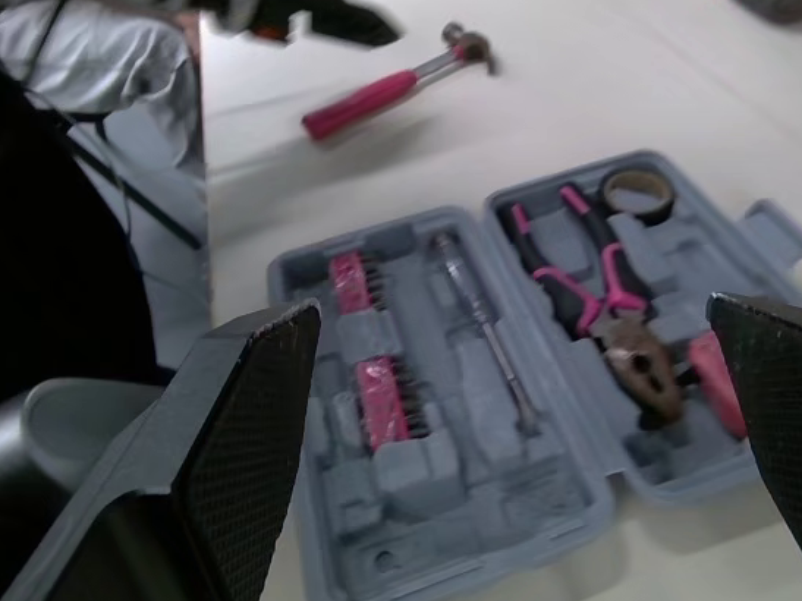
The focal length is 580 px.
If the dark tape roll were nudged away from the picture's centre line, which way would it travel, left or right?
Right

Say someone nudges the dark tape roll straight away from the middle of the picture. Would it slide left or right?
Right

